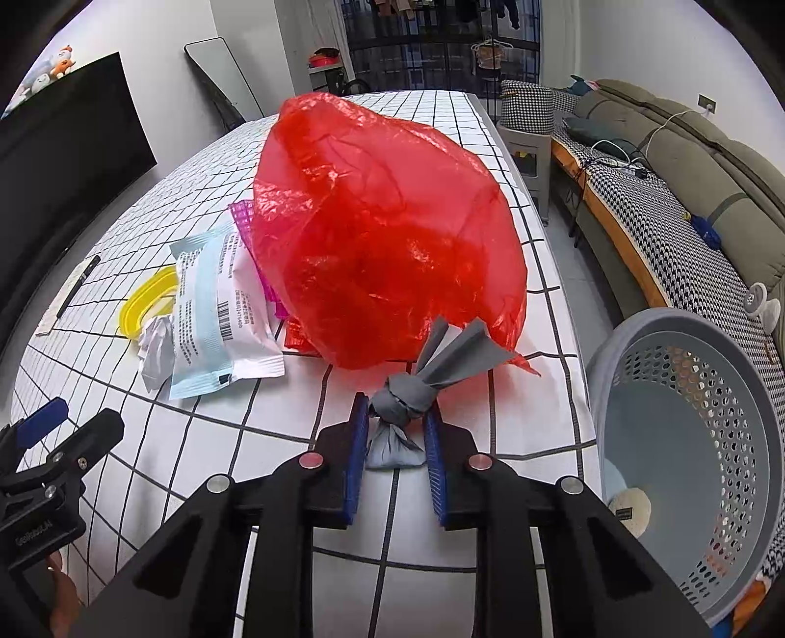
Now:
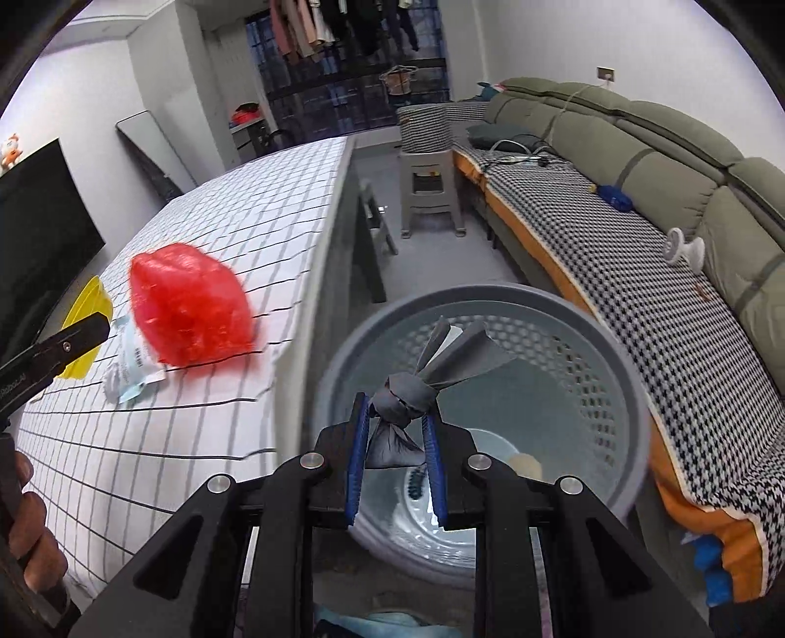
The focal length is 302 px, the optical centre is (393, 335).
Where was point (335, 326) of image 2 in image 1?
hidden
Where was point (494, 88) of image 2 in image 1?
[588, 85]
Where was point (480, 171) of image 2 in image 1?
[580, 165]
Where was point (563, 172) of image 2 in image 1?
[659, 190]
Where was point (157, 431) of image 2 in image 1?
hidden
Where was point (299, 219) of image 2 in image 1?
hidden
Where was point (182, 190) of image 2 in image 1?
[247, 123]
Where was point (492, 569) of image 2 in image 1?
on the gripper
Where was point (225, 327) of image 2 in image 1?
[510, 316]
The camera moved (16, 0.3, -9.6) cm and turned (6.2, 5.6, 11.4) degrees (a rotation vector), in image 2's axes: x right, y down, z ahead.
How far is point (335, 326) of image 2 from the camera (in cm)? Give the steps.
Match in image 1: hidden, so can't triangulate
Depth by eye ≈ 32.5 cm
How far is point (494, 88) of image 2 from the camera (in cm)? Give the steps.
Match in image 1: (588, 85)
Lens distortion: too large to triangulate
Depth by eye ≈ 209.1 cm
